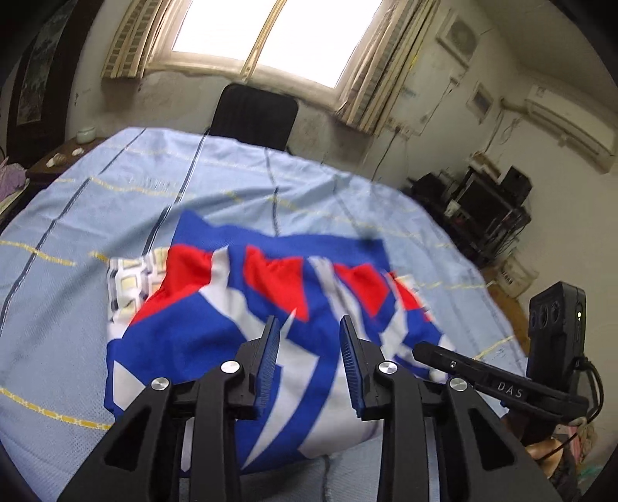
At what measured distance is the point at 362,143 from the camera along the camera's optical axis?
1.325 meters

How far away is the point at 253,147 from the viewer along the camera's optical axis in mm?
522

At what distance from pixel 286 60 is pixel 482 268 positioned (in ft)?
5.533

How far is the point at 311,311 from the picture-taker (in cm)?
17.0

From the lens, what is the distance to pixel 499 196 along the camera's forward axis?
3.907 ft

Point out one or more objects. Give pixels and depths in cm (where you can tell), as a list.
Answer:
- window [270, 34]
- garment [216, 340]
- black chair [253, 115]: 104.3 cm

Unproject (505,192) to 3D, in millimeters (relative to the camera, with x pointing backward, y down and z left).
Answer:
(-1148, -480, -1317)

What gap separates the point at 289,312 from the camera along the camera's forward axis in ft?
0.518

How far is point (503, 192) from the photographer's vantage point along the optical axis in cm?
116.7

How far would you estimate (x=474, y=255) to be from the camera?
3.844ft

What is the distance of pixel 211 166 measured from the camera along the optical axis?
40.0cm

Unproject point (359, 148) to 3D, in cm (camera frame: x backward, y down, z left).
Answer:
(-134.6, -71.5, -31.1)

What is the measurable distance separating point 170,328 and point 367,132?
4.291ft

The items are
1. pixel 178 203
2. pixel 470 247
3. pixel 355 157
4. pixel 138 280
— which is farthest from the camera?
pixel 355 157

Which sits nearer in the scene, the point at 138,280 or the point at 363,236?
the point at 138,280

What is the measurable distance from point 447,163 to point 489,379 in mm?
1871

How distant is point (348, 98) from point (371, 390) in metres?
1.360

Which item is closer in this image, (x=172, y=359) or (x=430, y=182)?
(x=172, y=359)
